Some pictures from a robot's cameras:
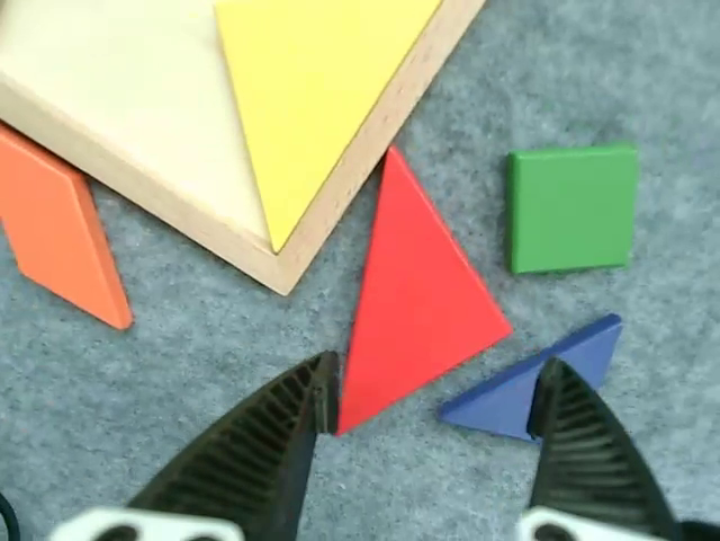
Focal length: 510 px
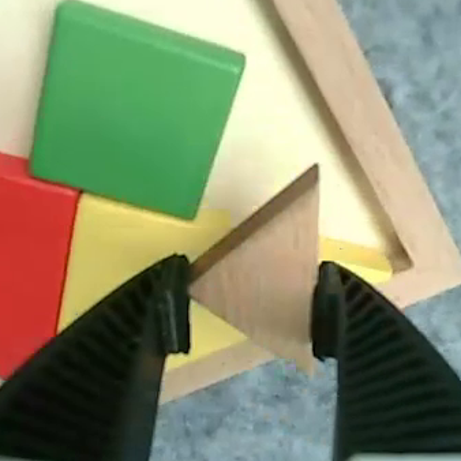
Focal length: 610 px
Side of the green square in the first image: right.
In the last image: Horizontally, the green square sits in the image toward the left.
